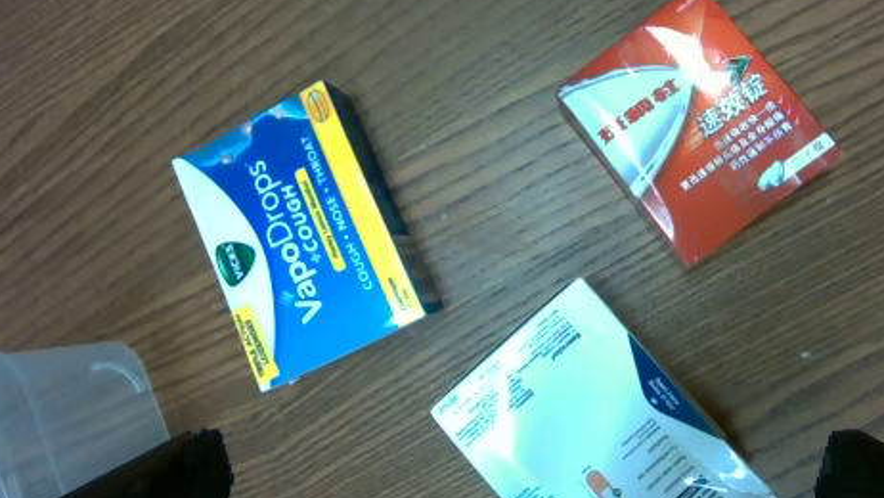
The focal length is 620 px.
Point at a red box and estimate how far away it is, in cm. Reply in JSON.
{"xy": [701, 131], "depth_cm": 23.7}
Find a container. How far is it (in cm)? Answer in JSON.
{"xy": [29, 420], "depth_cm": 23.1}
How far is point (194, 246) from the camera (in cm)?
30.4
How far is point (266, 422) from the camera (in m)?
0.294
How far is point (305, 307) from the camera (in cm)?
26.2
